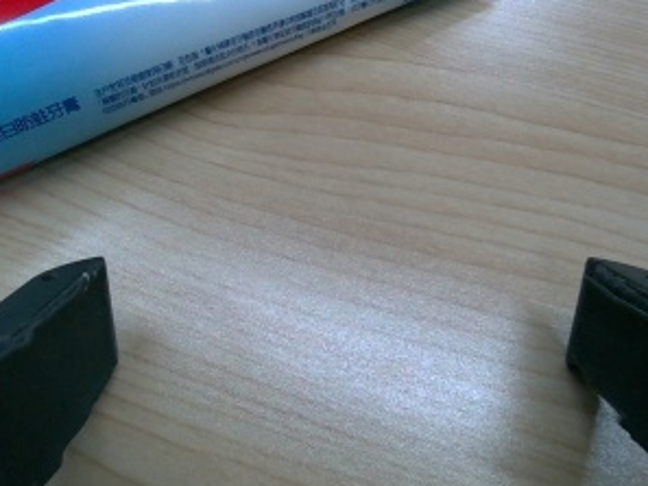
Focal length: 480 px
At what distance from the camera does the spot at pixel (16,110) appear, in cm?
9.5 centimetres.

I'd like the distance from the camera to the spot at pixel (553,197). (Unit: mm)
119 millimetres.

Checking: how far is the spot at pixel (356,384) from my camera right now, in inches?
3.8 inches.

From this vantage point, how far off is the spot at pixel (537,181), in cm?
12.1 centimetres.

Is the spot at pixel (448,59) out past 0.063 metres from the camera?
Yes.

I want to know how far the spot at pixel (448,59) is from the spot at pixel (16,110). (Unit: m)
0.112 metres.

